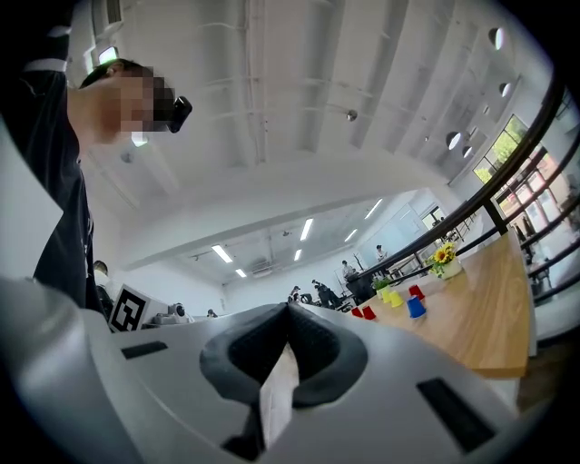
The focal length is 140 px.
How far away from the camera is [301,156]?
268.7 cm

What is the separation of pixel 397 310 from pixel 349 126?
3.716m

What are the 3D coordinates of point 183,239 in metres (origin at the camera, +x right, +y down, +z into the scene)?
(-1.441, 0.089, 1.592)

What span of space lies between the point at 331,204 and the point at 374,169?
1.821m

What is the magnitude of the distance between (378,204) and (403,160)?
1838 mm

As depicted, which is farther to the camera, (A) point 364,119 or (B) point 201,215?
(A) point 364,119

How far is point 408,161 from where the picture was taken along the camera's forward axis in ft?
11.726

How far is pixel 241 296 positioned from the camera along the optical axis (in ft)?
18.374

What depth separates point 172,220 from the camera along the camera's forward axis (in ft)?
5.579

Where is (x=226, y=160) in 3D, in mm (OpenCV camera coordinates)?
(-1137, -1298, 2196)

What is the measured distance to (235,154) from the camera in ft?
7.148

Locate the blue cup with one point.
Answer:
[416,307]

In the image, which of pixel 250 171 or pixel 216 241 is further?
pixel 250 171

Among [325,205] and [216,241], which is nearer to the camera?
[216,241]

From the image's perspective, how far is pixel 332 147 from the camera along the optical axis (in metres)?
3.037

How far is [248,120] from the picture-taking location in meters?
1.702

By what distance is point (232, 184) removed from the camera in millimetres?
2120

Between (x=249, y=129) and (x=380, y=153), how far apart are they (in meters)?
3.773
